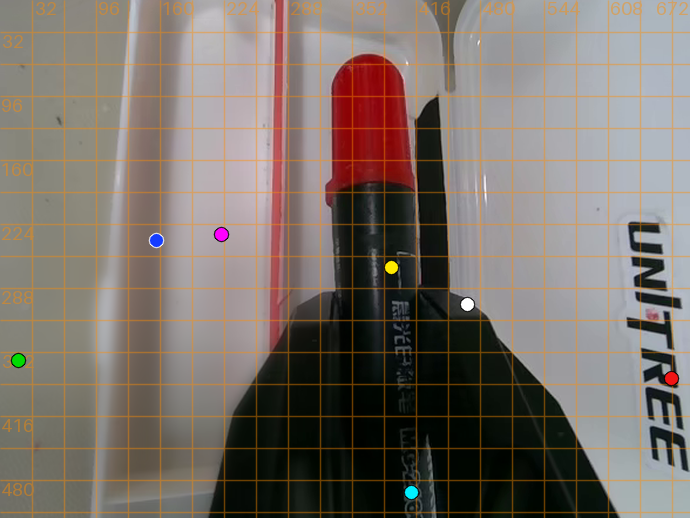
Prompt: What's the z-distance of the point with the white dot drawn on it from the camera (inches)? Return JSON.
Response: {"answer_in": 3.3}

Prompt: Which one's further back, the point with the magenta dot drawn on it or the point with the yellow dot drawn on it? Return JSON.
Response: {"answer": "point with the magenta dot drawn on it"}

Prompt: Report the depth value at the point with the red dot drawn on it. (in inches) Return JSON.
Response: {"answer_in": 4.0}

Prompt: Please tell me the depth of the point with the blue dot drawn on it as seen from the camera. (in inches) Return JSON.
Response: {"answer_in": 4.5}

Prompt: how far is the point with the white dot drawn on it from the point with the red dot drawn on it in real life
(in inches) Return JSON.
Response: {"answer_in": 2.3}

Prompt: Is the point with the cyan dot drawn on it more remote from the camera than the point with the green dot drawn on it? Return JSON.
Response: {"answer": false}

